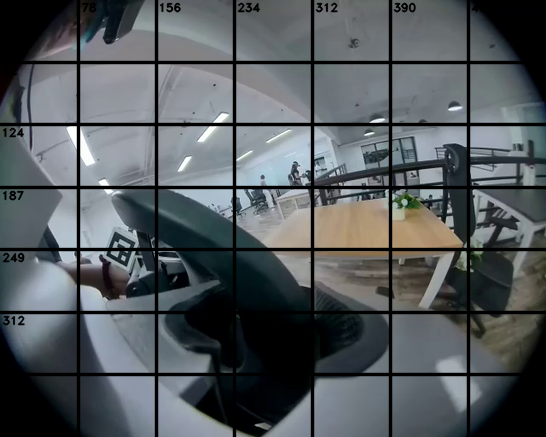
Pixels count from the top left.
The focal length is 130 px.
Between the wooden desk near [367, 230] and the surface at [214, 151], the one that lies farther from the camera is the surface at [214, 151].
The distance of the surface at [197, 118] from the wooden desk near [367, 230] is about 4.61 metres.
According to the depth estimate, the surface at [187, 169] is 5.17 metres from the camera.
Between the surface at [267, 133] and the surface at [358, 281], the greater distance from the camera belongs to the surface at [267, 133].
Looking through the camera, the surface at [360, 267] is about 1.29 metres away.
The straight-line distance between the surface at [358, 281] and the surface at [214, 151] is 7.04 metres.
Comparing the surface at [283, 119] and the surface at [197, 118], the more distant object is the surface at [283, 119].
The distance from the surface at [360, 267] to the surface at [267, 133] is 6.54 metres.
